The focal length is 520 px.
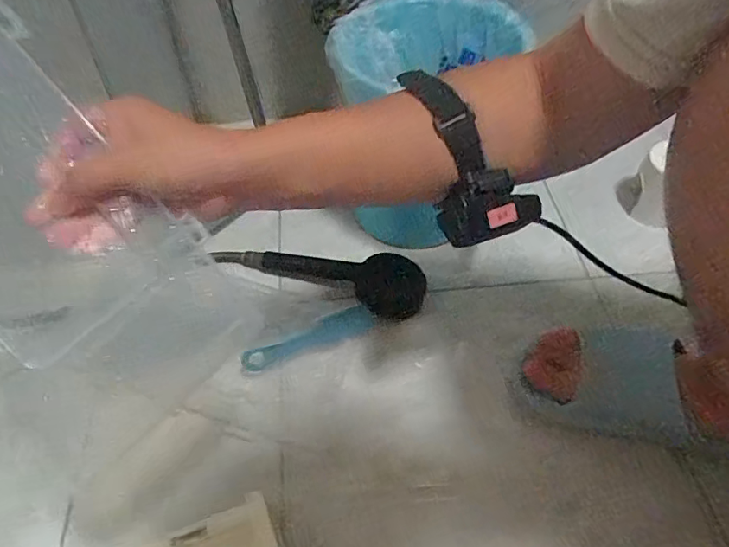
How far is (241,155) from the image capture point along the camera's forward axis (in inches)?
13.61

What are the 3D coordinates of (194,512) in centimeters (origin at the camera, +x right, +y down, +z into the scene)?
(-17.3, 24.2, 51.2)

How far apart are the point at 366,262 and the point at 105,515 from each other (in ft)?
1.341

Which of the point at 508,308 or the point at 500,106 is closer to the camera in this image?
the point at 500,106

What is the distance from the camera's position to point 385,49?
0.680 metres

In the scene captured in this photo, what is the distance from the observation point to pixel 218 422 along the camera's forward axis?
56.1cm

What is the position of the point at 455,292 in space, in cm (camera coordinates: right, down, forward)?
(11.8, 2.6, 69.3)

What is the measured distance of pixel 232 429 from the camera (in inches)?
21.96

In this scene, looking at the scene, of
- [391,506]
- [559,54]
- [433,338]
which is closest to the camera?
[559,54]

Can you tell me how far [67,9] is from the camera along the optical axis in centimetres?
43.0

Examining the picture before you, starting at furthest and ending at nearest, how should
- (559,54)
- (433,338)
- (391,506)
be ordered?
(433,338)
(391,506)
(559,54)

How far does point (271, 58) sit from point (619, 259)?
58.5cm

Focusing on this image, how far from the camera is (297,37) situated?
71.1 centimetres

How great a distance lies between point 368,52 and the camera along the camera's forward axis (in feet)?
2.183

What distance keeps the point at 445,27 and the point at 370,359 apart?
449 mm

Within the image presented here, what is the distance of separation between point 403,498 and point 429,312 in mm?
229

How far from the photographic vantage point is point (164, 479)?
20.55 inches

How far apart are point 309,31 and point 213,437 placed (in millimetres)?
536

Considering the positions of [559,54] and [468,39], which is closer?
[559,54]

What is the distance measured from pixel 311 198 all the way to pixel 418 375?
0.310m

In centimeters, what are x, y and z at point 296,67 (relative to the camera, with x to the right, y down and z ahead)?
(-10.3, -30.7, 76.6)

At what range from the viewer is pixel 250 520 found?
0.457 m

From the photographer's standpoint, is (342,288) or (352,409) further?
(342,288)
